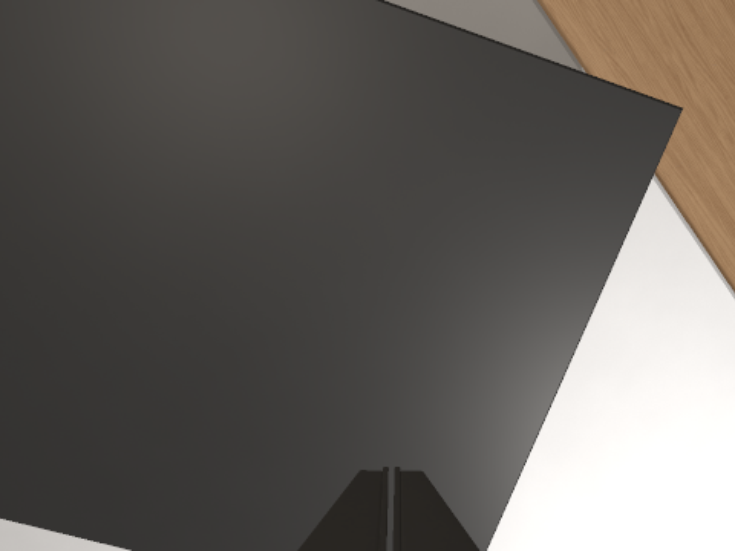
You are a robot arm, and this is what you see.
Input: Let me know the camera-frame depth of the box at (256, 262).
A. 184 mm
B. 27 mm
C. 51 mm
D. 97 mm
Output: A
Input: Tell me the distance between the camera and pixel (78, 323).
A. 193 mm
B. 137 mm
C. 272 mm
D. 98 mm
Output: A
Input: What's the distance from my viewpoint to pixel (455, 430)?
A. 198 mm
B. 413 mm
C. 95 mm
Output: A
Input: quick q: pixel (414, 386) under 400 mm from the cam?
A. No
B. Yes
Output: B
